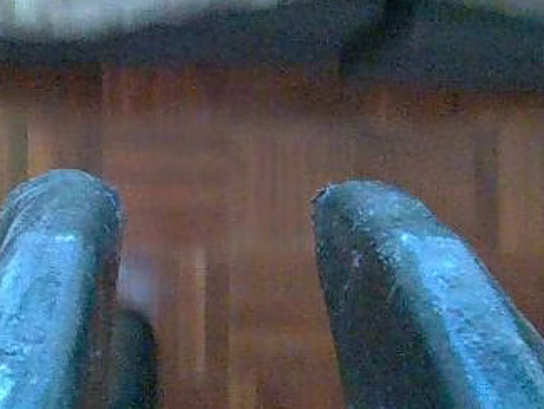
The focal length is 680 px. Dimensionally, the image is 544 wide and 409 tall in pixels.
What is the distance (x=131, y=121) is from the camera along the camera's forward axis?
2.115 feet

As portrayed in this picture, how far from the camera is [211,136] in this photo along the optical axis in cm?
65.8

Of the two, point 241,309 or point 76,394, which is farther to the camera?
point 241,309

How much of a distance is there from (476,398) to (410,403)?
0.034 ft

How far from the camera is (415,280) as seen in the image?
70 mm

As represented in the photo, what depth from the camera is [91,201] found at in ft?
0.27

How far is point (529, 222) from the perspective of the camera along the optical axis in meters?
0.72

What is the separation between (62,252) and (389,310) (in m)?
0.04

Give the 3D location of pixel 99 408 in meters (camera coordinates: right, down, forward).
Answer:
(-0.018, 0.021, 0.069)

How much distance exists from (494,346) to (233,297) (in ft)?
1.98

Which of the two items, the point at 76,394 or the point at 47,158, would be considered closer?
the point at 76,394

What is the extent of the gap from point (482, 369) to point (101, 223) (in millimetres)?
45

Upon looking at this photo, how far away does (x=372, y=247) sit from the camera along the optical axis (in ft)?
0.26

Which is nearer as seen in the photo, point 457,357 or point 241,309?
point 457,357

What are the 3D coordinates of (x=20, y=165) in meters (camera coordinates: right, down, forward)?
(-0.249, -0.039, 0.628)

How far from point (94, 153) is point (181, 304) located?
0.17m

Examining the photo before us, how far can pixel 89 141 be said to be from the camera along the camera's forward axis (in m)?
0.64

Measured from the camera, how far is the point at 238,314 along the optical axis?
0.66m

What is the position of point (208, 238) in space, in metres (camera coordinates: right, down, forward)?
(-0.064, 0.033, 0.656)

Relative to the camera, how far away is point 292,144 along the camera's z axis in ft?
2.20
